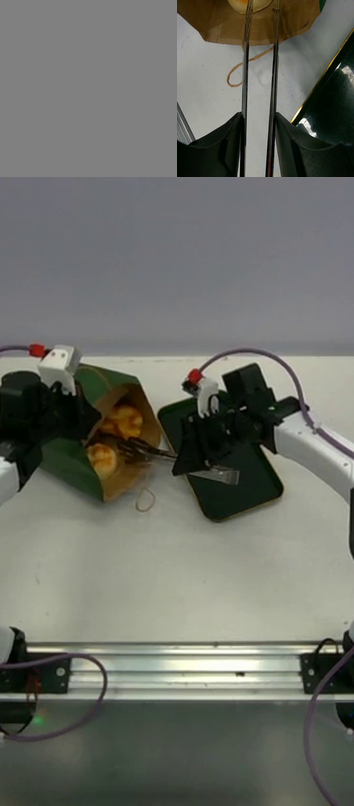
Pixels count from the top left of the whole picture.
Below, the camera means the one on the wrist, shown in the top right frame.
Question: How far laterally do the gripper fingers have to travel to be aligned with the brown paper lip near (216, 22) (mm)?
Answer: left: 69 mm

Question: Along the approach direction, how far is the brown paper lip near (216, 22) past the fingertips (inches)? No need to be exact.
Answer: 6 in

